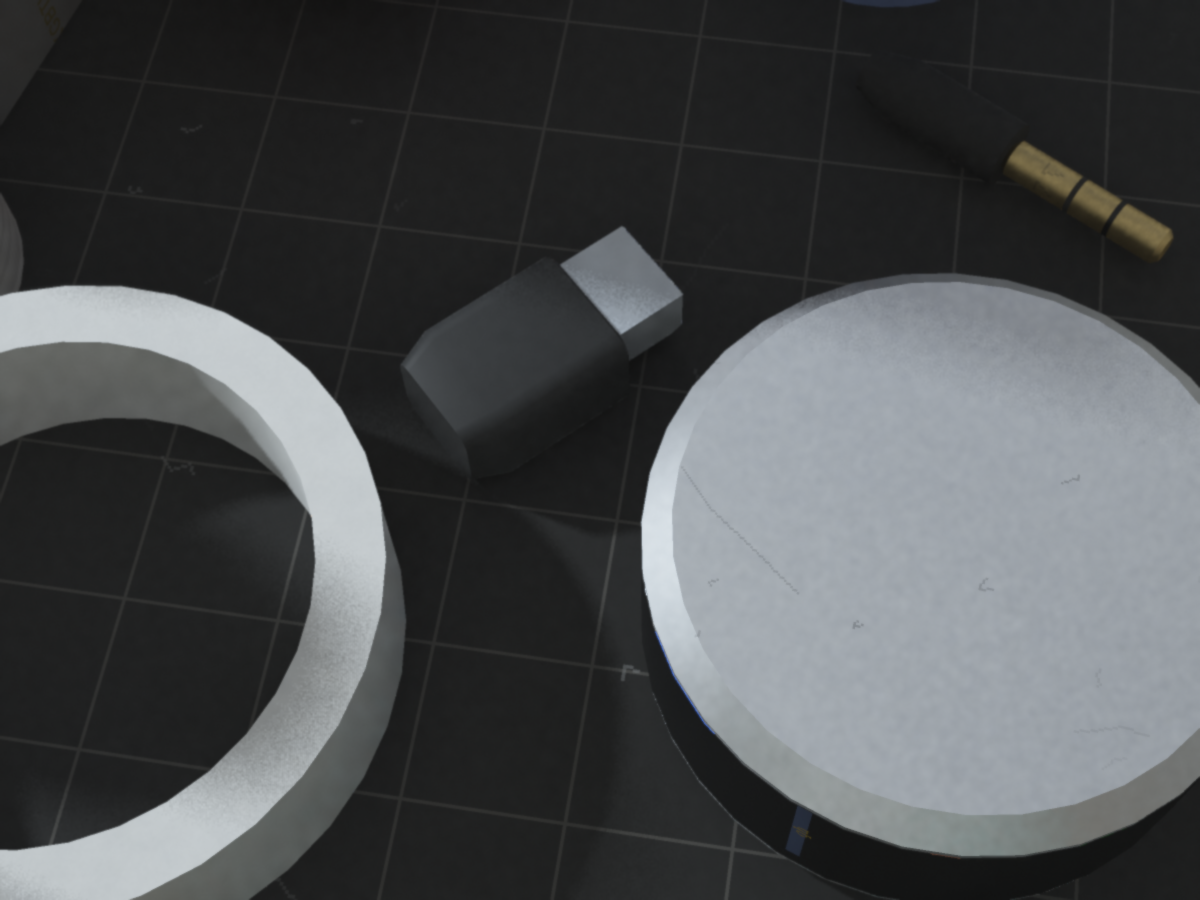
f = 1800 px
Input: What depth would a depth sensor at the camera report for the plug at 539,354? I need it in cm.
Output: That's 27.1 cm.
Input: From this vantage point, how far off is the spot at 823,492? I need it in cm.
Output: It's about 24.0 cm away.
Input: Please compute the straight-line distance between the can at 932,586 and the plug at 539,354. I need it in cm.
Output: Looks like 7.2 cm.
